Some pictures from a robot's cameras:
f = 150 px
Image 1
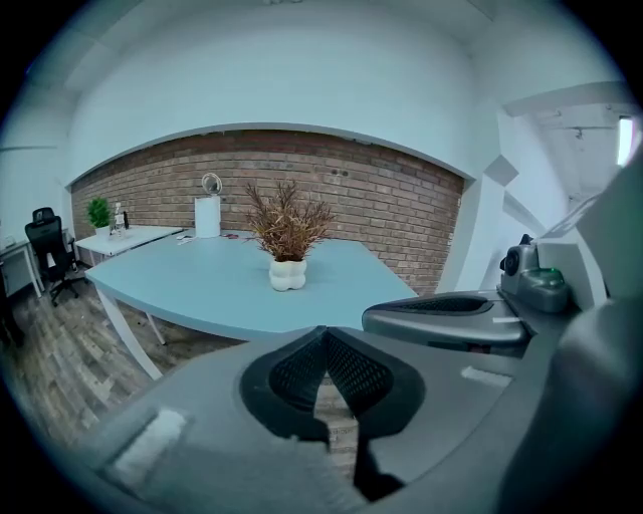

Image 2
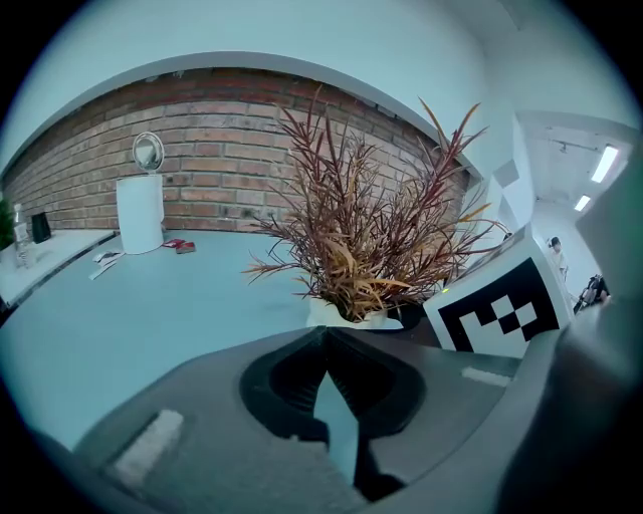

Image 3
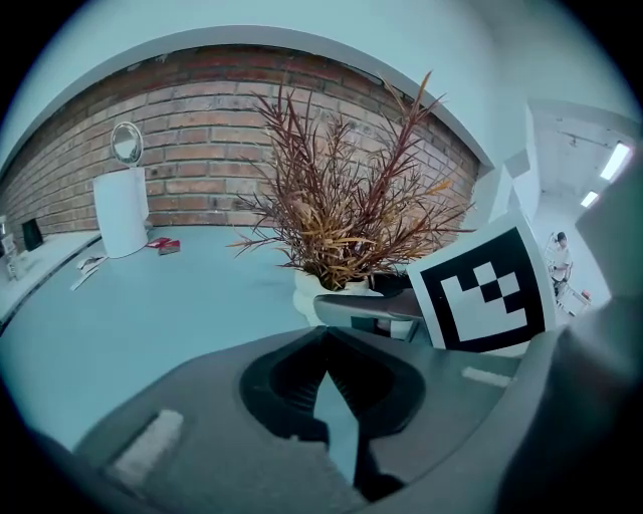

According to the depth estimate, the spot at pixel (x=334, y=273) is 0.160m from the camera.
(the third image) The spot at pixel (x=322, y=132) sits 0.447m from the camera.
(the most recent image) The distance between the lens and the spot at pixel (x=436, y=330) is 0.068m.
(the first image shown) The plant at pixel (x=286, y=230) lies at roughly 0.303m from the camera.
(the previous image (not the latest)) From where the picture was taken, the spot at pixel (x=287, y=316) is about 0.237m away.
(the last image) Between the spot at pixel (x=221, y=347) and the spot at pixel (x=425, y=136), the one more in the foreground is the spot at pixel (x=221, y=347).
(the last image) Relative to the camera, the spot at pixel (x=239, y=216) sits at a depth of 0.499m.
